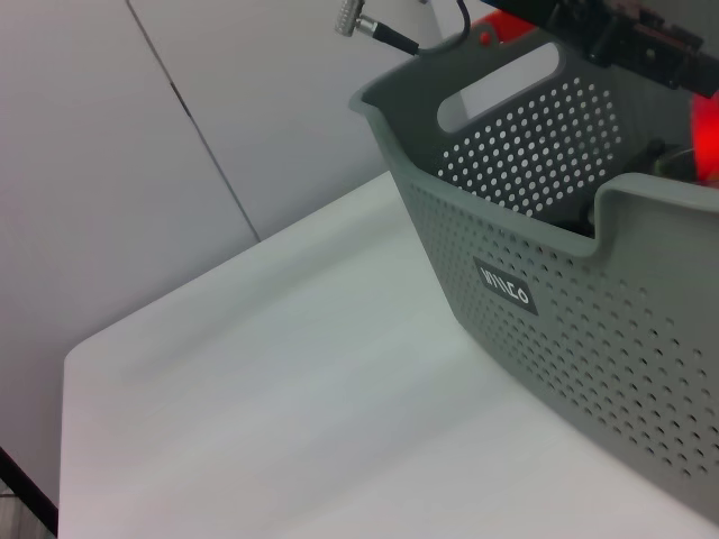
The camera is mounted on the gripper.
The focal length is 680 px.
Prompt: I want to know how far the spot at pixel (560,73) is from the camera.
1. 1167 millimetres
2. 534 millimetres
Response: 2. 534 millimetres

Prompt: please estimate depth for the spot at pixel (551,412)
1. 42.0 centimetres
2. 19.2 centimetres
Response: 1. 42.0 centimetres

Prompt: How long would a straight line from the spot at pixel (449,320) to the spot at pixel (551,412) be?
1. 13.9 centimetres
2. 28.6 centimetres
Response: 1. 13.9 centimetres

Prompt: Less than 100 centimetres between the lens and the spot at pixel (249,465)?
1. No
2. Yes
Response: 2. Yes

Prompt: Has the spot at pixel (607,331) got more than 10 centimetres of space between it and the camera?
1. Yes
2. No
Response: 1. Yes

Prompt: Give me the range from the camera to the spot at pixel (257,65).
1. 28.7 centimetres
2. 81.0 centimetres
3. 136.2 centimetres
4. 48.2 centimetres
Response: 2. 81.0 centimetres

